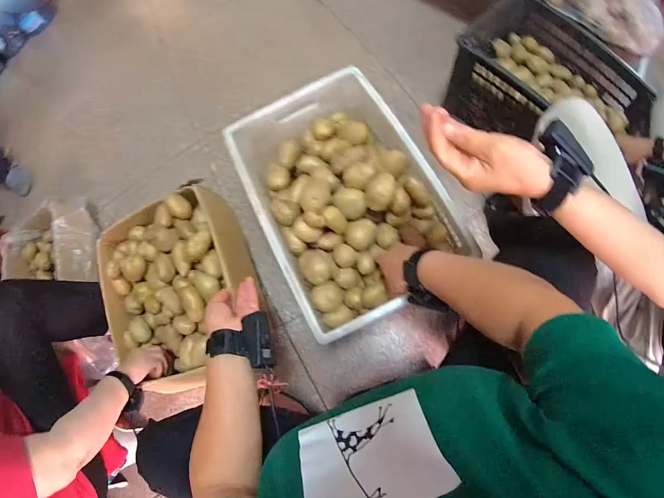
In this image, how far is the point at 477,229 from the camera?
860 millimetres

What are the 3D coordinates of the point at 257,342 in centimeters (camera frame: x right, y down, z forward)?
(-9.1, 11.6, 42.7)

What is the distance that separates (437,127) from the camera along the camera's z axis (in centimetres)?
31.1

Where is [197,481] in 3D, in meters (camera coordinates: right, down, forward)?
(-0.161, 0.285, 0.349)

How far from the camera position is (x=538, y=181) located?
0.29 m

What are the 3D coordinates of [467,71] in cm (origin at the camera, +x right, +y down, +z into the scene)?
(32.1, -41.5, 72.8)

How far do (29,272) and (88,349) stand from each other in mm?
394

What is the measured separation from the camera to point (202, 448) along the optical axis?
14.68 inches

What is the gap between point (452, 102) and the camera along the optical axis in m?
0.87

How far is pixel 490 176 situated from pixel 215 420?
0.41 m

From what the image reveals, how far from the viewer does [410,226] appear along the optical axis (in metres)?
0.69

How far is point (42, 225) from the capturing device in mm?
832

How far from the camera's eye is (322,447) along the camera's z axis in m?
0.30

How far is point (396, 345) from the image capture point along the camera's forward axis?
0.82 metres
